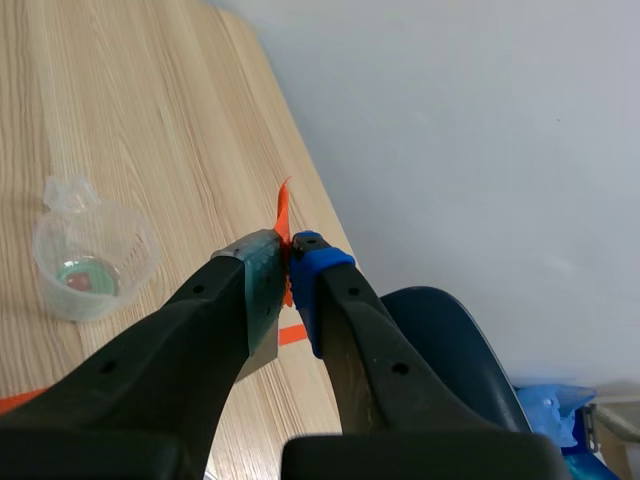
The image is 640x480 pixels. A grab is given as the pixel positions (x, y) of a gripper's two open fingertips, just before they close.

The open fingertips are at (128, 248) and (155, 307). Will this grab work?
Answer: No

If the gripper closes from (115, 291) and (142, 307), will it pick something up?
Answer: Yes

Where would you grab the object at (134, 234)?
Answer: [[16, 247], [57, 256]]

